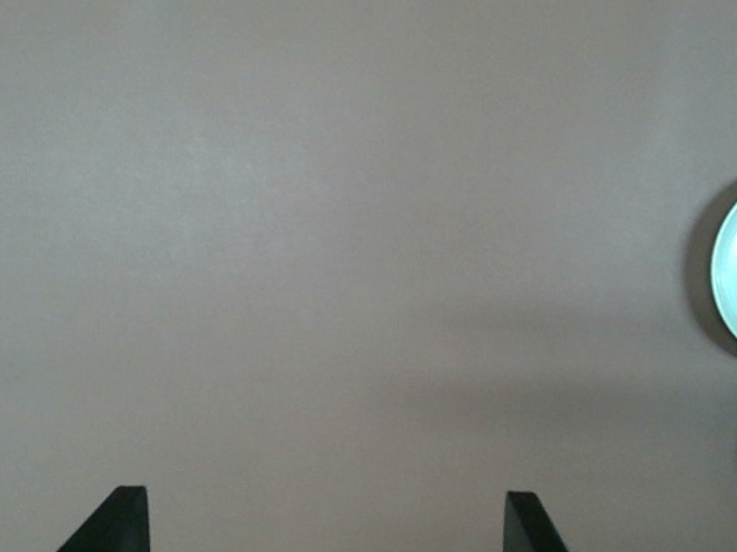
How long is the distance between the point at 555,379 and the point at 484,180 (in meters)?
0.211

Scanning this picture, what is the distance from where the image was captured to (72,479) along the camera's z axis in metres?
0.609

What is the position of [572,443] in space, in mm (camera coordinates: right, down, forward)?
(206, 170, 607)

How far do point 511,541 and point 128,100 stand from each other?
57.2 centimetres

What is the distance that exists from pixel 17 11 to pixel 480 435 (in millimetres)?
616

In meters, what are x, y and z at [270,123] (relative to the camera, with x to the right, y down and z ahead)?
(-0.095, -0.148, 0.591)

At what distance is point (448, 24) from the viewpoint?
58.7cm

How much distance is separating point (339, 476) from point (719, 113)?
520mm

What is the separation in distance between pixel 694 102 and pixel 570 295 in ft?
0.730

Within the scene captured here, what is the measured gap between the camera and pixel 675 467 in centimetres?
60.9

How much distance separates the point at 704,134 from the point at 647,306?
0.176 metres

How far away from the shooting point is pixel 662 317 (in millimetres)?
601

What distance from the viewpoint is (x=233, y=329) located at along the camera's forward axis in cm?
60.1

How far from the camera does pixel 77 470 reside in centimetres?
60.8

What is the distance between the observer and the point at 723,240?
0.578 m

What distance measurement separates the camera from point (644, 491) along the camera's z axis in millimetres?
610

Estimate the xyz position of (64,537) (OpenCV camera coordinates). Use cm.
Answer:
(-31.4, 27.0, 61.2)

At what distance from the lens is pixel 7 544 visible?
612 mm
